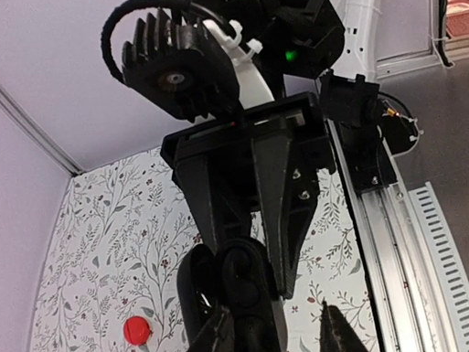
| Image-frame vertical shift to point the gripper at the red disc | Down |
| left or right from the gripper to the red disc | Left |
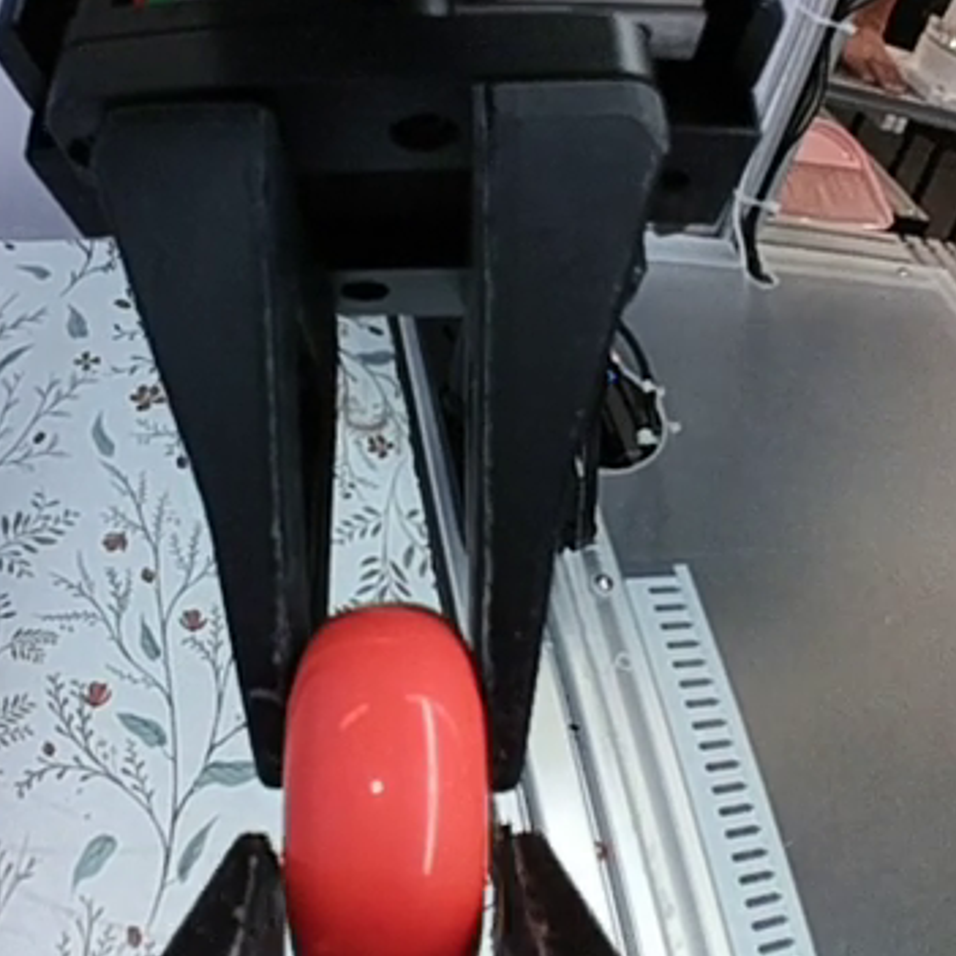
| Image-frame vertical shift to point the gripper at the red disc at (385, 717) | Up |
